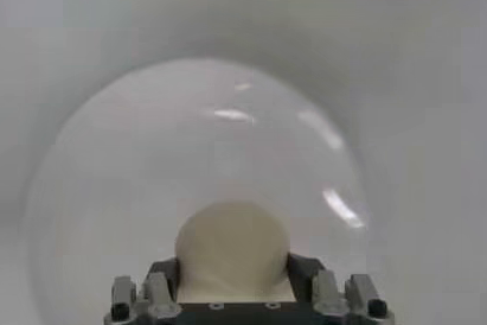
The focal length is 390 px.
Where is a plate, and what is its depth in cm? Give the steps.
Position in the image: (130, 164)
Endpoints: (29, 255), (339, 137)
Span in pixels = √((339 − 29)² + (255 − 137)²) = 332 px
Actual span ≈ 29.3 cm
Depth = focal length × actual span / span in pixels = 390 × 29.3 / 332 = 34.4 cm
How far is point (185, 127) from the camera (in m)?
0.35
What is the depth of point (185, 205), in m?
0.36
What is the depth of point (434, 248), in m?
0.44
